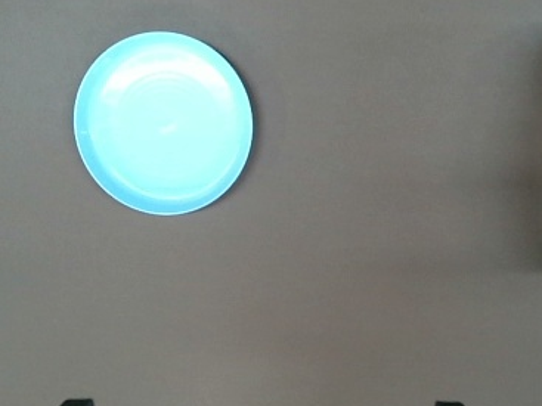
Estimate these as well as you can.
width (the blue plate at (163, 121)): 18 centimeters.
